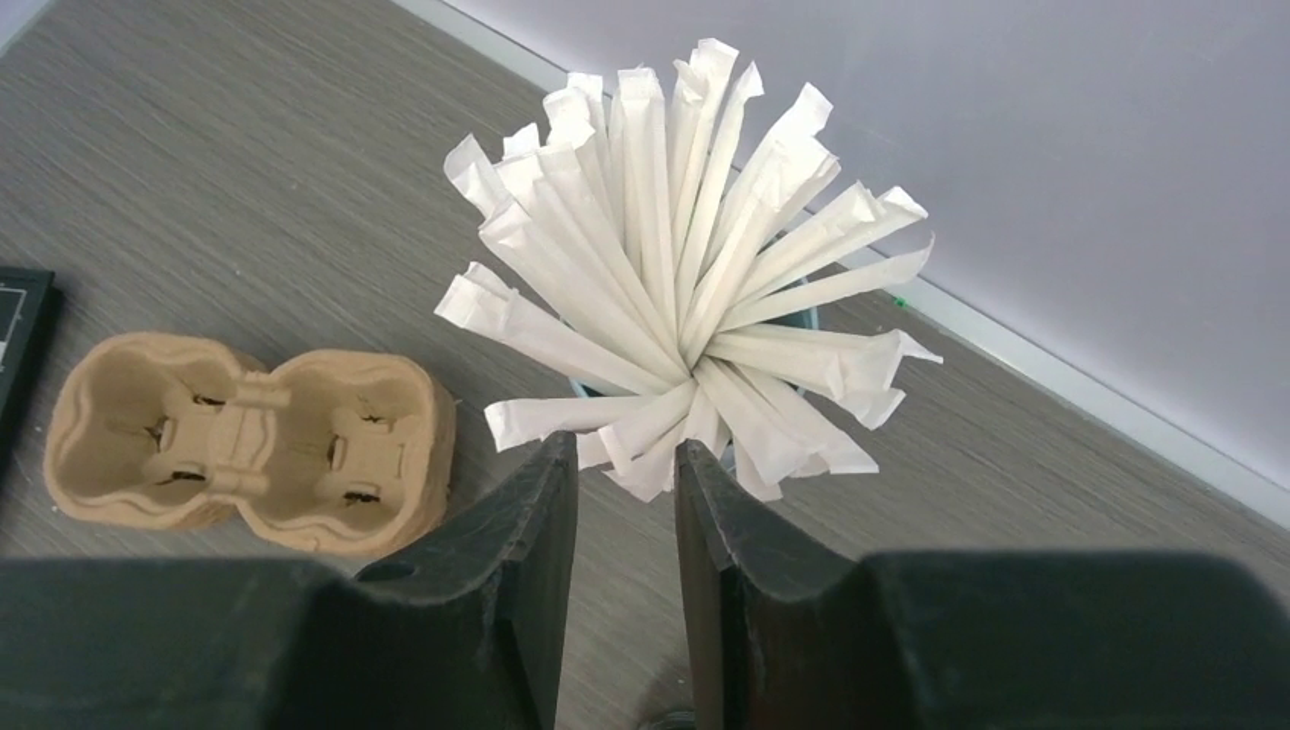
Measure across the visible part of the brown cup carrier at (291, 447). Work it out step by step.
Real size ≈ 21.7 cm
Edge pixels: (51, 425), (449, 462)
Apparent size = √((449 − 51)² + (462 − 425)²) = 400 px
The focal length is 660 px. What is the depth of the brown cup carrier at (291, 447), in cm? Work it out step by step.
Depth = focal length × real size ÷ apparent size = 660 × 21.7 ÷ 400 = 35.8 cm
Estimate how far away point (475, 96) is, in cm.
47.6
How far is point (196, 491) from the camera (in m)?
0.365
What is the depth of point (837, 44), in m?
0.318
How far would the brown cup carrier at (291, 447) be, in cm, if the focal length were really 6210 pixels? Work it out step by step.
Depth = focal length × real size ÷ apparent size = 6210 × 21.7 ÷ 400 = 336.9 cm
